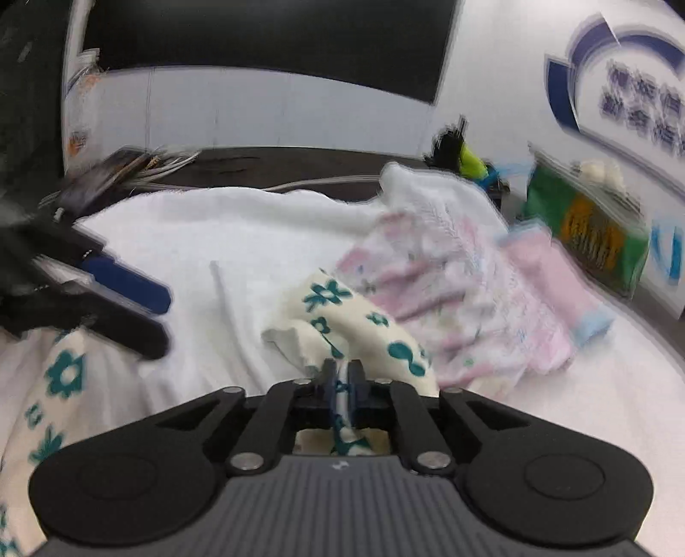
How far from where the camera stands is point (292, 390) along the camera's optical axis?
94 millimetres

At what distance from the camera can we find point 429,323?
19.5 centimetres

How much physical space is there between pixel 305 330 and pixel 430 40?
8.287 ft

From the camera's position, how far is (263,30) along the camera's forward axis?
1239mm

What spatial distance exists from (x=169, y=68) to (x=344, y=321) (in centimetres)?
175.1

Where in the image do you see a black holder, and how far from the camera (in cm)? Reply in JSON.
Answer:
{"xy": [448, 148], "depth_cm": 63.0}

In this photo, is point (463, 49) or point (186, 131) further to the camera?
point (463, 49)

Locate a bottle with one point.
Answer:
(79, 107)

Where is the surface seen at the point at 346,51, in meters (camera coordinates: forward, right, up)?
(1.557, 0.012, 1.475)

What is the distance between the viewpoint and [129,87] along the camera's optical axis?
43.16 inches

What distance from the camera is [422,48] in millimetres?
1763

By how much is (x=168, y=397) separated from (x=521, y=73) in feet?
9.485

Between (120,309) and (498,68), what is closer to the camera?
(120,309)

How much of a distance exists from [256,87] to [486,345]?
1.830m

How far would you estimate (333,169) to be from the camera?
0.562 m

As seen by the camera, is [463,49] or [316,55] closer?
[316,55]

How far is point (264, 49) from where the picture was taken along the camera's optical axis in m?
1.322

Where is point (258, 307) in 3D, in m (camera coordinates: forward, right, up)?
(0.219, -0.060, -0.011)

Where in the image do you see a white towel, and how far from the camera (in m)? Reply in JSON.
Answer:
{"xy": [235, 231], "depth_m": 0.292}

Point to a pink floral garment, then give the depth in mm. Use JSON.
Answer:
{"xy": [463, 291], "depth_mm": 198}

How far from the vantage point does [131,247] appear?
0.240 m
